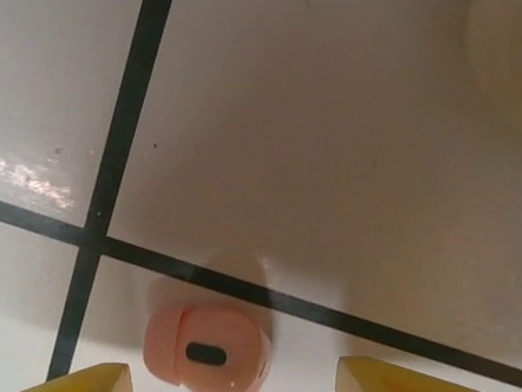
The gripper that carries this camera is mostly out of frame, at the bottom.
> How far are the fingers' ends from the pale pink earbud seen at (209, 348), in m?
Approx. 0.012 meters.
